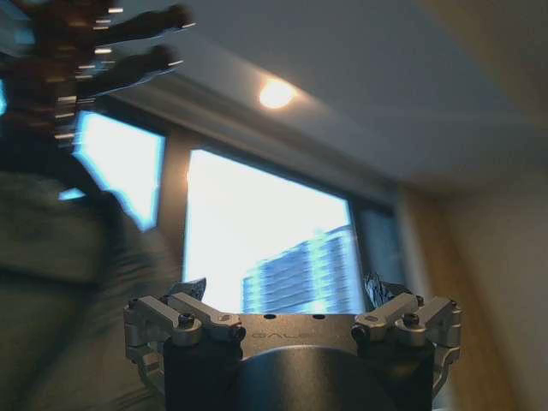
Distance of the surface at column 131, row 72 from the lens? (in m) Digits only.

0.356

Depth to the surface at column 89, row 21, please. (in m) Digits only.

0.406

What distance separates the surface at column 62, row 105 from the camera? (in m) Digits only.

0.342

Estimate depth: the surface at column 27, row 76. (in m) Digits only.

0.338

